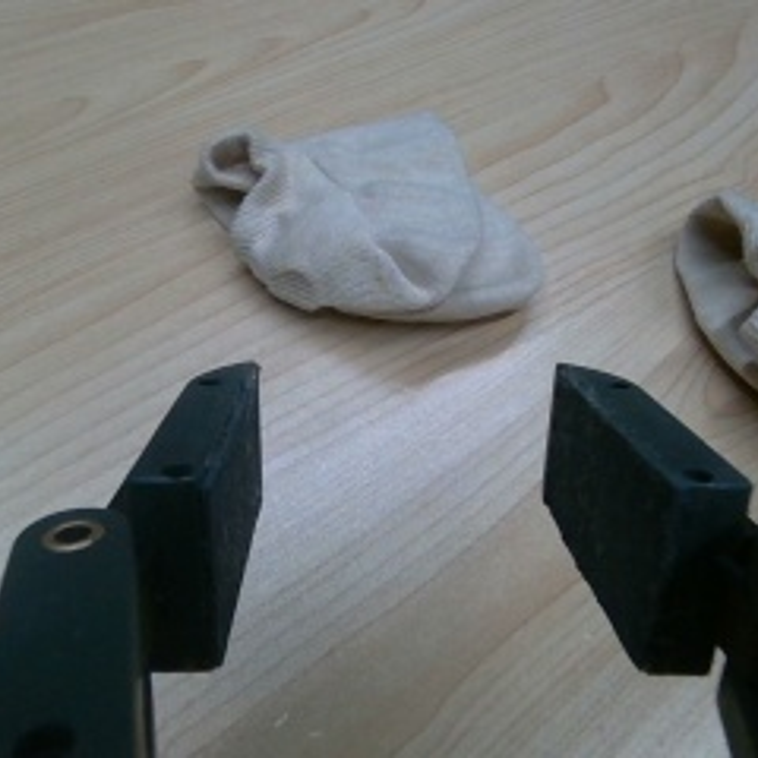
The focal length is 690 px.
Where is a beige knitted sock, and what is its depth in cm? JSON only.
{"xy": [371, 238], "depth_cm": 17.8}
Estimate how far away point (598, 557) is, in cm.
8.8
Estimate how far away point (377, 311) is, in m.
0.179
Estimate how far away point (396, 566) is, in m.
0.151
